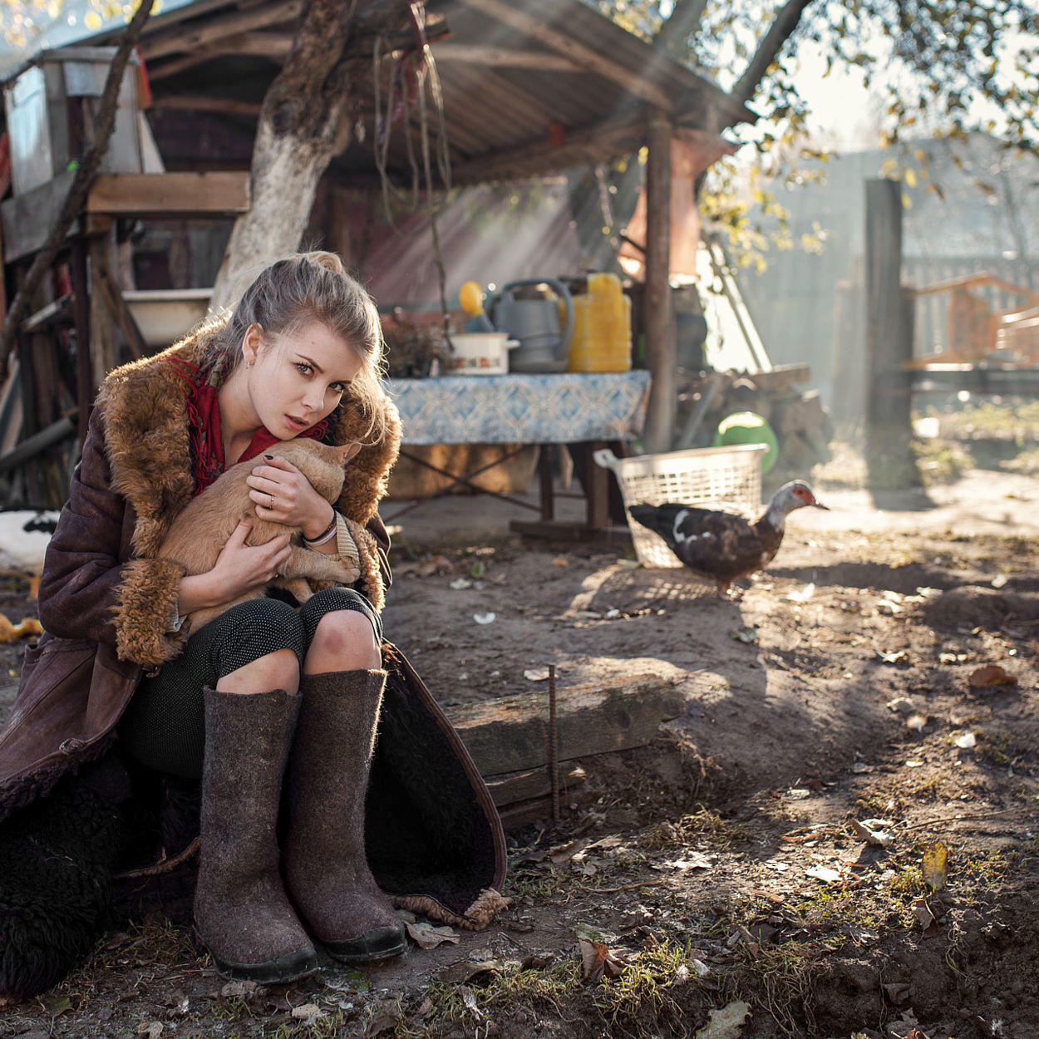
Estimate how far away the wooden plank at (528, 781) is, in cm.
242.0
